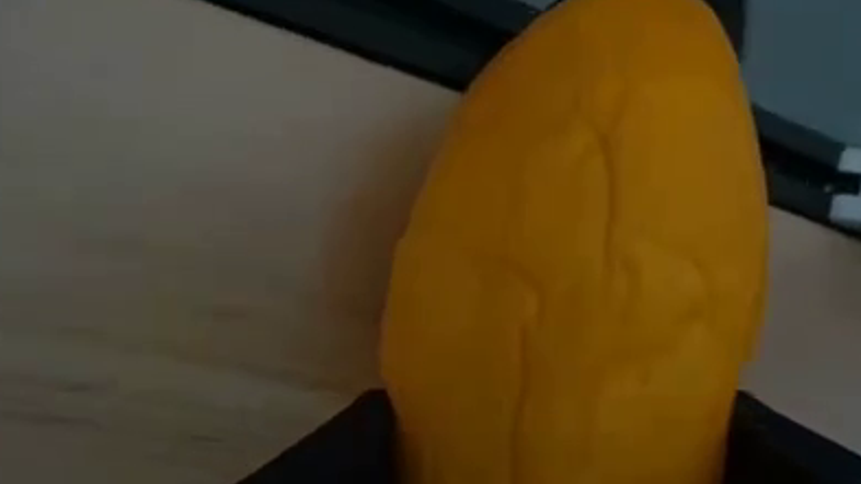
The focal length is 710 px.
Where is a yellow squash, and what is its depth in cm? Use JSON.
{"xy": [577, 279], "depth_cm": 8.3}
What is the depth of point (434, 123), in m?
0.121
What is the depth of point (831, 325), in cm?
15.7
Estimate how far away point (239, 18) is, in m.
0.108
